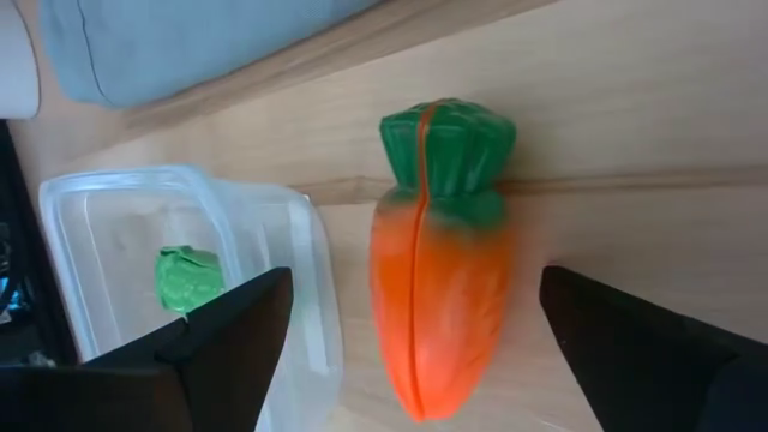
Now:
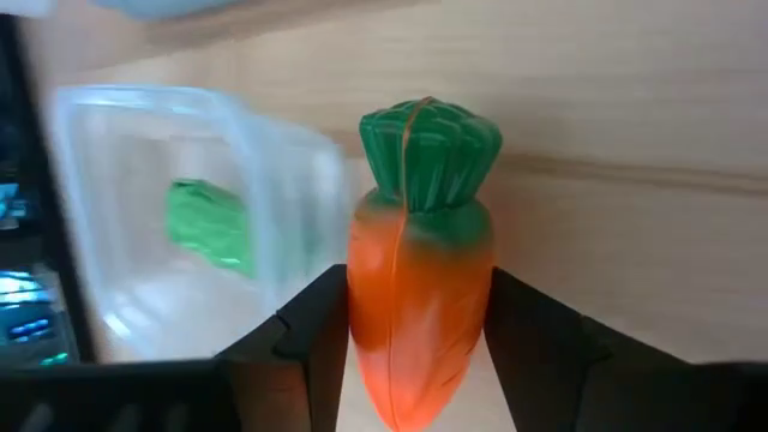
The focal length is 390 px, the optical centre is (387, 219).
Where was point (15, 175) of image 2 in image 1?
[6, 269]
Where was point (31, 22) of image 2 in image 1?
[21, 124]
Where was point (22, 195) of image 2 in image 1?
[13, 288]
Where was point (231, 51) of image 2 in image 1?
[200, 126]
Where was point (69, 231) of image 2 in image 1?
[62, 318]
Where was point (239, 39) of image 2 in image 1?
[206, 114]
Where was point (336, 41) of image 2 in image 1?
[292, 105]
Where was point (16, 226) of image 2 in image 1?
[9, 319]
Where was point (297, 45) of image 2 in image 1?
[258, 113]
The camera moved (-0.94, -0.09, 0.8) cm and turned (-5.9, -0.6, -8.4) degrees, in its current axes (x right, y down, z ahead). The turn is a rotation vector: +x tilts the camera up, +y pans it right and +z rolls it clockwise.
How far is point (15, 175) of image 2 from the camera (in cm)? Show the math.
Match in image 1: (6, 269)
Lens distortion: small
Corrected for the turn = (6, 269) rotated by (5.9, 0.6, 8.4) degrees = (14, 173)
Disparity in y = 173 − 175 = -2 px, too small to triangulate
Depth by eye ≈ 40.6 cm
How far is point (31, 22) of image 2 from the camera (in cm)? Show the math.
Match in image 1: (21, 124)
Lens distortion: small
Corrected for the turn = (21, 124) rotated by (5.9, 0.6, 8.4) degrees = (36, 27)
Disparity in x = 36 − 31 = 5 px, too small to triangulate
Depth by eye ≈ 36.2 cm
